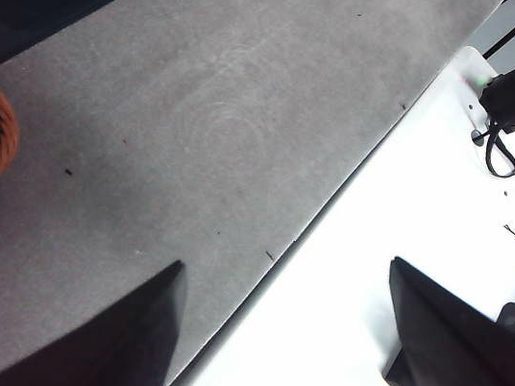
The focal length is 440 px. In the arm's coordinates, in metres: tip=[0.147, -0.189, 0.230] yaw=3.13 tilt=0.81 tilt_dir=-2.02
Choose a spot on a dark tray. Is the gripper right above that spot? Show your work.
Dark tray: pixel (25, 2)
Where the gripper would land: (170, 306)
Offset right in the picture ≈ -0.123 m
Offset up in the picture ≈ 0.206 m
Picture right, in the arm's axes = (cos(yaw), sin(yaw)) = (cos(3.13), sin(3.13)) = (-1.000, 0.012)
Picture up, in the arm's axes = (-sin(yaw), cos(yaw)) = (-0.012, -1.000)
Move = offset right × picture right + offset up × picture up = -0.123 × (-1.000, 0.012) + 0.206 × (-0.012, -1.000) = (0.121, -0.207) m
Target = tip + move = (0.147, -0.189) + (0.121, -0.207) = (0.268, -0.396) m
Distance to move = √(0.121² + (-0.207)²) = 0.240 m
Lined up (within 0.02 m)? 0.240 ≥ 0.02, so no
